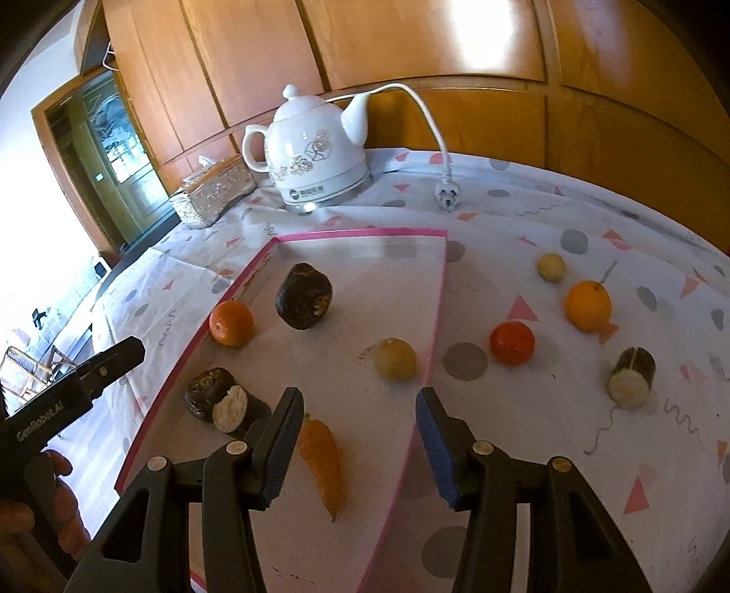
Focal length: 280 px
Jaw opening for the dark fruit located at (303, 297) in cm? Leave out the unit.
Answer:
3.9
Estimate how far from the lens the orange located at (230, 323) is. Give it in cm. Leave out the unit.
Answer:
20.7
